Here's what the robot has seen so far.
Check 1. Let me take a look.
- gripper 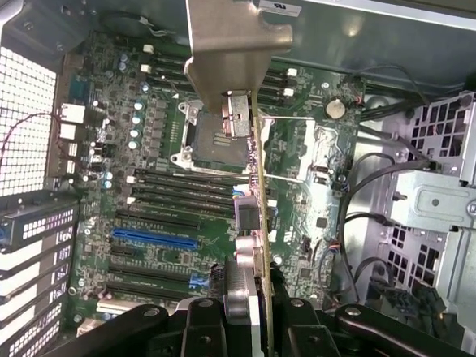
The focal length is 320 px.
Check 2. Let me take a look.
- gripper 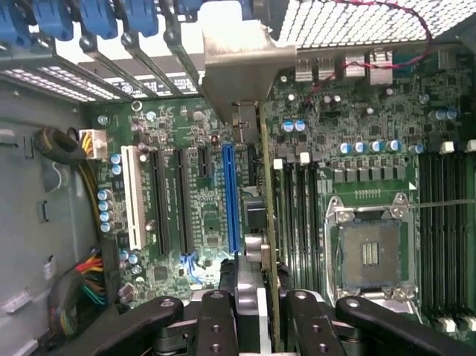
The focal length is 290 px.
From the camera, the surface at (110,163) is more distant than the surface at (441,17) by 8.0 centimetres.
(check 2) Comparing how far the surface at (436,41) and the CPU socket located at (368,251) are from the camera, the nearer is the surface at (436,41).
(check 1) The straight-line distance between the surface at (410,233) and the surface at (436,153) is 8.5 centimetres.
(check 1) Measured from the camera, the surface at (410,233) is 32.9 centimetres away.
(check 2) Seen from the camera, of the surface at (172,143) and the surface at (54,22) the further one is the surface at (172,143).
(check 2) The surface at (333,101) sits 23.8 centimetres from the camera.
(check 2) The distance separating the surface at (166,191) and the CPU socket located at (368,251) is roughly 18.0 centimetres.
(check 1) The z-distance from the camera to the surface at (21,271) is 25.6 centimetres.
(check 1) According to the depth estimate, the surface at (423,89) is 34.2 centimetres from the camera.
